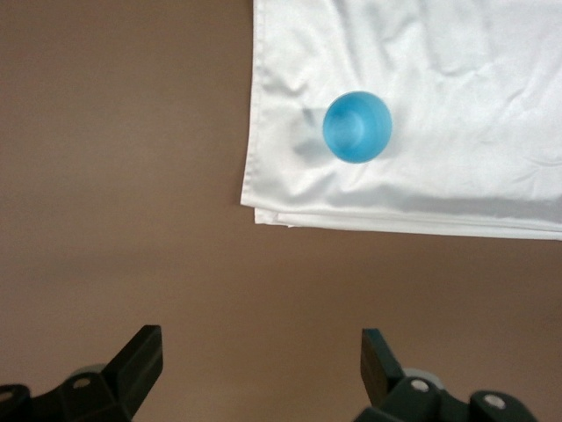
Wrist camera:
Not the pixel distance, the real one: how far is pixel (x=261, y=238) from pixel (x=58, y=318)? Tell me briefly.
~12.7 in

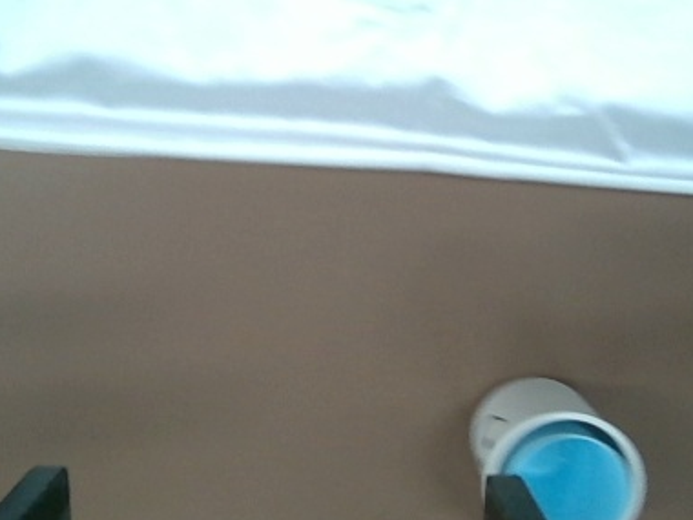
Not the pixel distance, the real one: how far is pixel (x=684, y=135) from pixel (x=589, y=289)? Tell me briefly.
~4.7 in

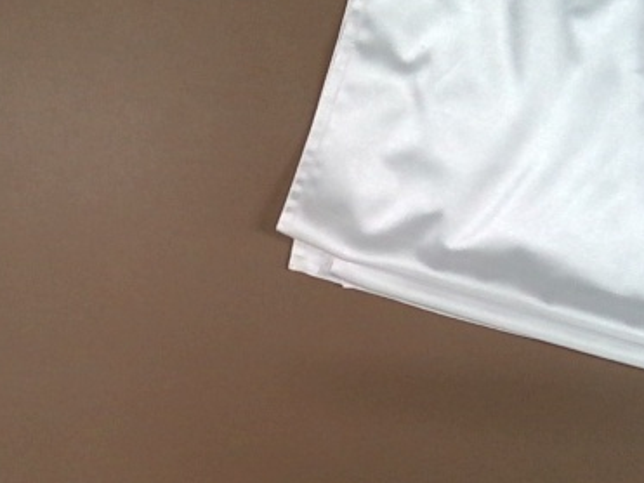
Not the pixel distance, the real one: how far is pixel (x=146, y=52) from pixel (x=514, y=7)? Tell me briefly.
~11.0 in

